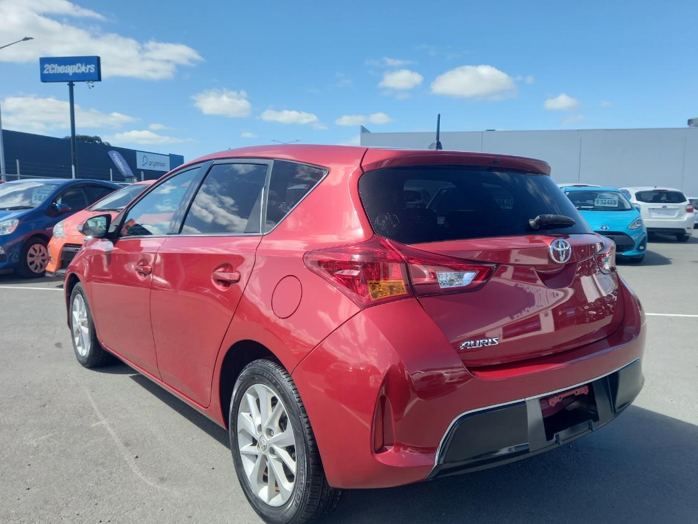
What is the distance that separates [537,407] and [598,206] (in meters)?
11.2

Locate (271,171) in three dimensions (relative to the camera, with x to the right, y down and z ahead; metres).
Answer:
(-0.39, -0.46, 2.99)

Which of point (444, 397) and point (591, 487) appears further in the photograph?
point (591, 487)

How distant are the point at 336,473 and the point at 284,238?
1018mm

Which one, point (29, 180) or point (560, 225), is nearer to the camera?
point (560, 225)

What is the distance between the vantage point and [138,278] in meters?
3.71

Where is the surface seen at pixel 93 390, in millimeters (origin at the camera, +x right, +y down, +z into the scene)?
(-1891, 951, 4363)

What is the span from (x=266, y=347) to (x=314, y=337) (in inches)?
14.6

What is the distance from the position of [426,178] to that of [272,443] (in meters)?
1.34

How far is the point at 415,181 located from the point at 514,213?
0.50 meters

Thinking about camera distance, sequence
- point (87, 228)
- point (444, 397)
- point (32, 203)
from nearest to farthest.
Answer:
point (444, 397), point (87, 228), point (32, 203)

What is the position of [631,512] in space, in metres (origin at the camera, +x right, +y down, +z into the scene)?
(1.32, 1.17, 2.69)

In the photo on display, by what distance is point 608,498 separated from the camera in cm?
281

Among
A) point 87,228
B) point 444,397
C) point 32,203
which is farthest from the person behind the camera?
point 32,203

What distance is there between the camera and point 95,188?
10701mm

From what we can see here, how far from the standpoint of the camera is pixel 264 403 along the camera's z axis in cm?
261

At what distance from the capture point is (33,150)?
42.7 metres

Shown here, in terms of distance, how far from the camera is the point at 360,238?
7.57ft

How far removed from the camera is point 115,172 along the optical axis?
51598 millimetres

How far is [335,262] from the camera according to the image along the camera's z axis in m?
2.29

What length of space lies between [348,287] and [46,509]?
1842 mm

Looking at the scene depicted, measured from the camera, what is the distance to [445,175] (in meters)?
2.62
